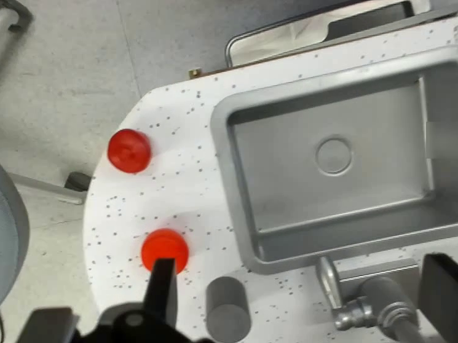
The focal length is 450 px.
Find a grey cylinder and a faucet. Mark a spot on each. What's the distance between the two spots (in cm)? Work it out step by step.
Grey cylinder: pixel (227, 309), depth: about 41.9 cm
Faucet: pixel (387, 304), depth: about 41.0 cm
Difference across the image: about 14.5 cm
Depth difference = 41.9 - 41.0 = 0.9 cm
Total distance = sqrt(difference across the image^2 + depth difference^2) = sqrt(14.5^2 + 0.9^2) = 14.5 cm
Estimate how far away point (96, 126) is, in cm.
97.6
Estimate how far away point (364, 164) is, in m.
0.507
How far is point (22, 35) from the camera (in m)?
0.923
